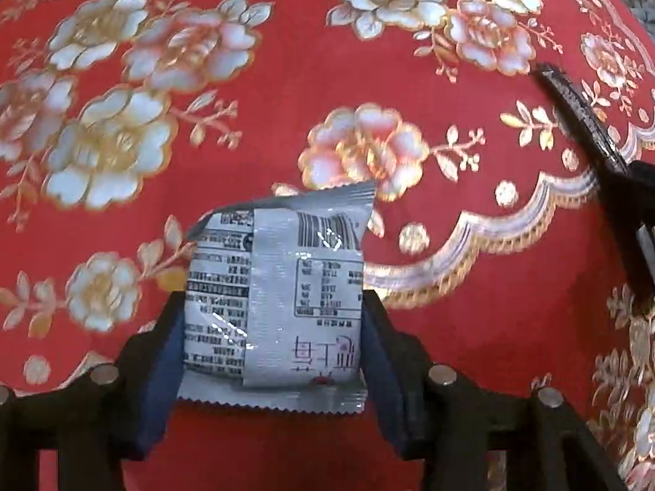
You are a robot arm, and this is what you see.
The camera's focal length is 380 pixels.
Can you estimate how wide the white packet located at (275,280) actually is? Use inches. -> 1.9
